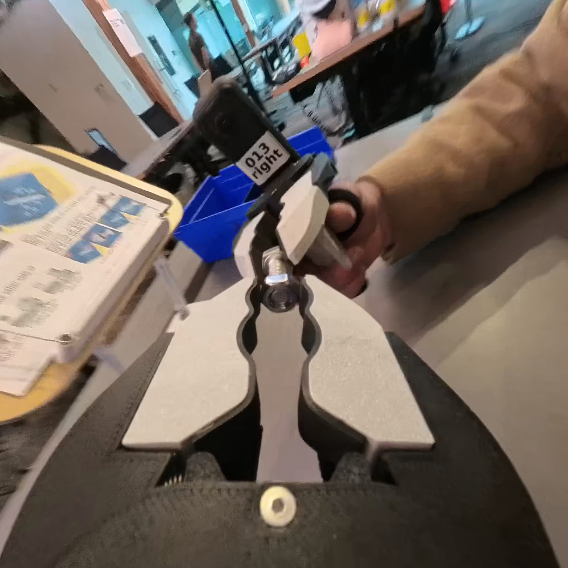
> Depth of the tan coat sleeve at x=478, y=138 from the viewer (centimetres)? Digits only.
30.5
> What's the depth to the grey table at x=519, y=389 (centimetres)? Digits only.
22.9
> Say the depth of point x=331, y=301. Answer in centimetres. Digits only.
10.8
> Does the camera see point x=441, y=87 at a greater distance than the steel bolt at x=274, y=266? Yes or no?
yes
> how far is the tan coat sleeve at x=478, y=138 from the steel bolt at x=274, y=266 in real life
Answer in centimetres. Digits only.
28.9
